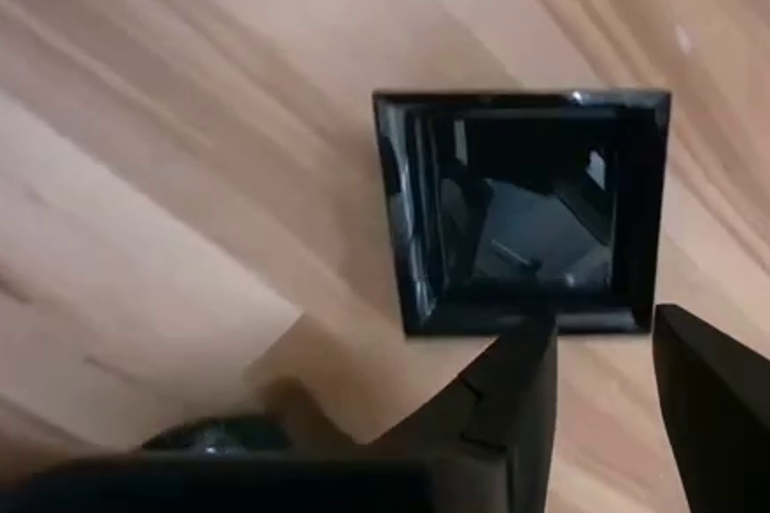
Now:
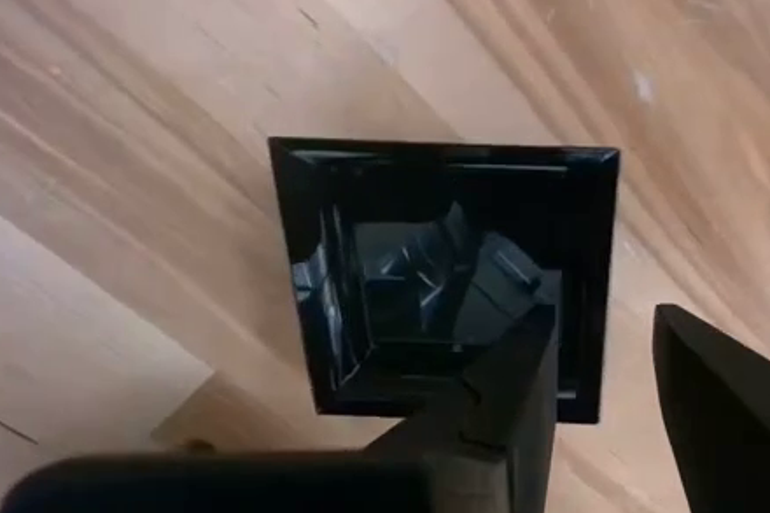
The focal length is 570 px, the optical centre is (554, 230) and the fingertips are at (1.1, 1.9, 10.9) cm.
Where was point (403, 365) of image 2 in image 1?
[479, 299]
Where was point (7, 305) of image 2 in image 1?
[123, 258]
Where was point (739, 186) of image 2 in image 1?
[765, 122]
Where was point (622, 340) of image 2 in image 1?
[670, 273]
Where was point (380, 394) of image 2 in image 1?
[460, 324]
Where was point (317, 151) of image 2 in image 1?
[406, 102]
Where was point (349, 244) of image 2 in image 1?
[431, 185]
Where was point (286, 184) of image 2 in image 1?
[384, 129]
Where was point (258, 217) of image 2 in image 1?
[343, 166]
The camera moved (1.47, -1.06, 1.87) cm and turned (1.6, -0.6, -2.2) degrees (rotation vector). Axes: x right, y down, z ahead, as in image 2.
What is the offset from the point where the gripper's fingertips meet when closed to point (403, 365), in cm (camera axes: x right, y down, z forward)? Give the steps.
Match in image 1: (479, 299)
Lens distortion: small
Without the rotation = (479, 299) rotated by (-1.6, 0.6, 2.2) degrees = (482, 312)
Disparity in x = 482 - 403 = 79 px
Pixels from centre = 482 - 554 = -72 px
Depth = (focal length × move right - pixels from centre × move ahead) / disparity = (570 × 1.47 - (-72) × 1.87) / 79 = (837.9 - (-134.64)) / 79 = 972.54 / 79 = 12.3 cm
Right of the camera = (x - centre x) × depth / focal length = (403 - 554) × 12.3 / 570 = -3.3 cm
Down from the camera = (y - centre y) × depth / focal length = (365 - 230) × 12.3 / 570 = 2.9 cm
Offset = (right, down, depth) - fingertips = (-3.3, 2.9, 12.3) - (1.1, 1.9, 10.9) = (-4.4, 1.0, 1.4) cm
Between the fingers? maybe
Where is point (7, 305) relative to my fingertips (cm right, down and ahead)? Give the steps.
Match in image 1: (123, 258)
Lens distortion: small
Without the rotation = (123, 258) rotated by (-1.6, 0.6, 2.2) degrees = (131, 257)
Disparity in x = 131 - 7 = 124 px
Pixels from centre = 131 - 554 = -423 px
Depth = (focal length × move right - pixels from centre × move ahead) / disparity = (570 × 1.47 - (-423) × 1.87) / 124 = (837.9 - (-791.01)) / 124 = 1628.91 / 124 = 13.1 cm
Right of the camera = (x - centre x) × depth / focal length = (7 - 554) × 13.1 / 570 = -12.6 cm
Down from the camera = (y - centre y) × depth / focal length = (305 - 230) × 13.1 / 570 = 1.7 cm
Offset = (right, down, depth) - fingertips = (-12.6, 1.7, 13.1) - (1.1, 1.9, 10.9) = (-13.7, -0.2, 2.2) cm
Between the fingers? no
